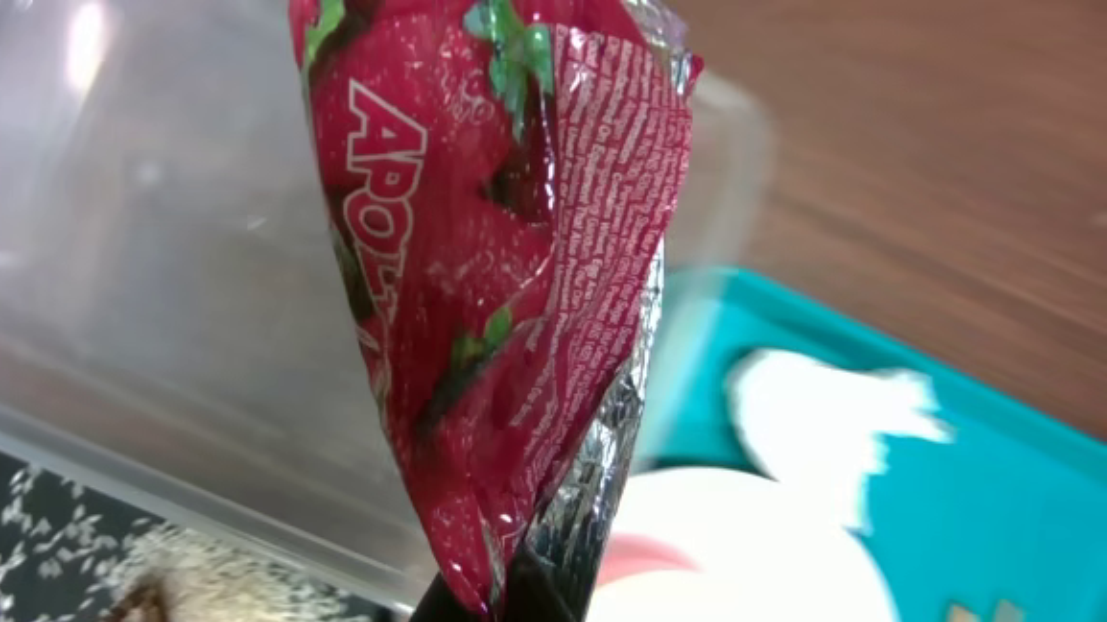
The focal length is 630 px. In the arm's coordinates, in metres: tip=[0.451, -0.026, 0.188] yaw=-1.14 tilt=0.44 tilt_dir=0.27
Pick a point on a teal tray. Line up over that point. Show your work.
Teal tray: at (985, 502)
Spot straight below the gripper: (461, 409)
Error right in the image ≈ 0.260 m
Error up in the image ≈ -0.046 m
Image right, in the arm's axes = (cos(yaw), sin(yaw)) = (cos(-1.14), sin(-1.14)) = (0.418, -0.909)
Image up, in the arm's axes = (-sin(yaw), cos(yaw)) = (0.909, 0.418)
Move = error right × image right + error up × image up = 0.260 × (0.418, -0.909) + (-0.046) × (0.909, 0.418) = (0.067, -0.256) m
Goal = tip + move = (0.451, -0.026) + (0.067, -0.256) = (0.518, -0.282) m
Length of the move = √(0.067² + (-0.256)²) = 0.265 m
Already lined up (within 0.02 m)? 0.265 ≥ 0.02, so no
